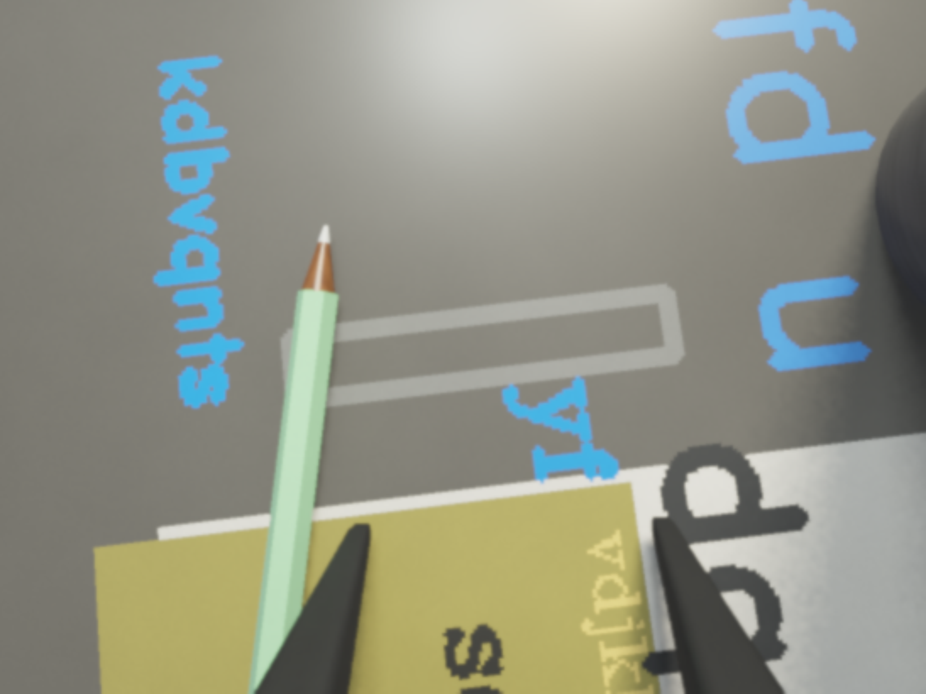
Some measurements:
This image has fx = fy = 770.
Of pixel (845,275) and the pencil, the fingers are closer to the pencil.
